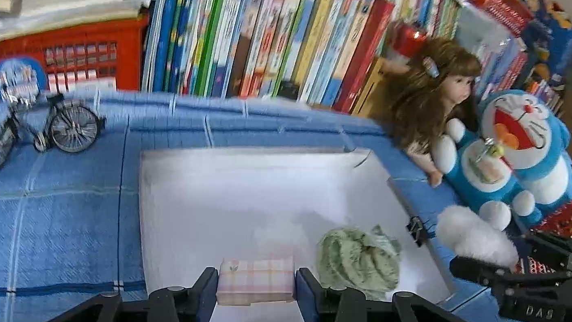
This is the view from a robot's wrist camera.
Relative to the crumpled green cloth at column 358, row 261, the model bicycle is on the left in the image.
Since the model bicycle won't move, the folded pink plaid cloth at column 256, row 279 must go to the left in the image to meet it.
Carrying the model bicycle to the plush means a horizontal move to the right in the frame.
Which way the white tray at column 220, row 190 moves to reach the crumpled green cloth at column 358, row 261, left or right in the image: right.
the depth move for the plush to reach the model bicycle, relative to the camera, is farther
